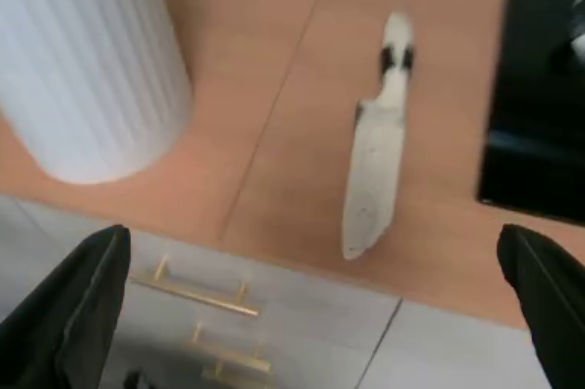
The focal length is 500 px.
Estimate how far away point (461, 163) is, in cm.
43.1
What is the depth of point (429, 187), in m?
0.421
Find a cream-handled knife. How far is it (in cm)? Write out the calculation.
Position in the image: (379, 131)
Endpoints: (355, 133), (403, 139)
Apparent size = sqrt((403 - 355)**2 + (139 - 133)**2) = 48 px
Actual size ~ 4.2 cm
Distance from the camera = focal length * actual size / apparent size = 500 * 4.2 / 48 = 43.8 cm
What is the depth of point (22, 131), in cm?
37.6
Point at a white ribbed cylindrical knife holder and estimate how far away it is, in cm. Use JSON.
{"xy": [64, 40], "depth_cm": 30.0}
